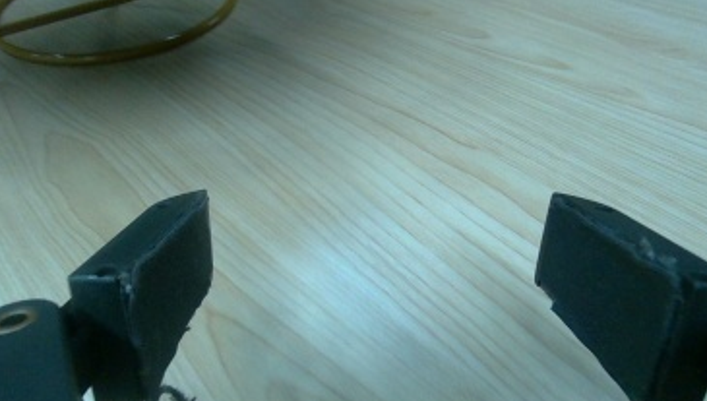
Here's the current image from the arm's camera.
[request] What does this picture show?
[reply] It shows an open gripper with two dark fingers above a pale wood-grain surface, with part of a gold-coloured curved metal object at the upper left.
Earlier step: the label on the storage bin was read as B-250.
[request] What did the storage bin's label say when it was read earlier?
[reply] B-250
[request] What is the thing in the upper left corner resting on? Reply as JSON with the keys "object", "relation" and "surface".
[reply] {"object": "curved gold-coloured metal piece", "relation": "on", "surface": "light wood-grain surface"}
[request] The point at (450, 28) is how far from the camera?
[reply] about 10.6 inches
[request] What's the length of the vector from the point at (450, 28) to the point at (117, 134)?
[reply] about 8.1 inches
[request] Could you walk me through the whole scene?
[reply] Two dark gripper fingers reach in from the lower left and lower right, with an open gap between them. Beneath them is a pale surface with a wood-grain pattern, mostly bare. Part of a curved, gold-coloured metal object with a straight bar shows in the upper left corner.
